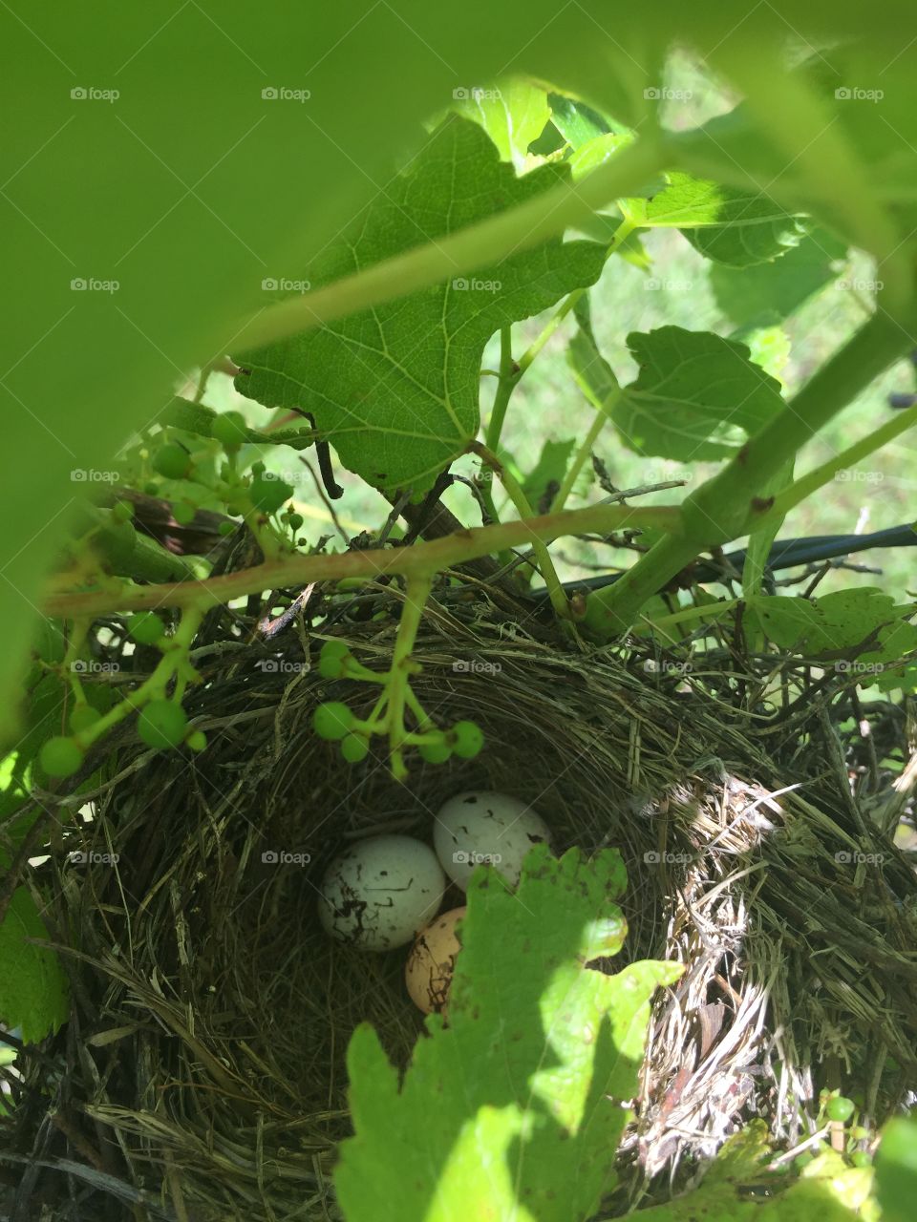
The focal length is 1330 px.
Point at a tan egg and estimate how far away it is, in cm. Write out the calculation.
Position in the image: (433, 962)
Opposite edges: (422, 1009), (453, 908)
Apparent size = √((453 − 422)² + (1009 − 908)²) = 106 px
True size ≈ 2.1 cm
Distance from the camera = focal length × true size ÷ apparent size = 1330 × 2.1 ÷ 106 = 26.3 cm
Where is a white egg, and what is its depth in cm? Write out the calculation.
Position in the image: (380, 893)
Opposite edges: (324, 926), (436, 859)
Apparent size = √((436 − 324)² + (926 − 859)²) = 131 px
True size ≈ 2.6 cm
Distance from the camera = focal length × true size ÷ apparent size = 1330 × 2.6 ÷ 131 = 26.4 cm
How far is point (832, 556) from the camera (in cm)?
23.7
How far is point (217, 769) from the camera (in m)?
0.236
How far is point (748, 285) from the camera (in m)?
0.267
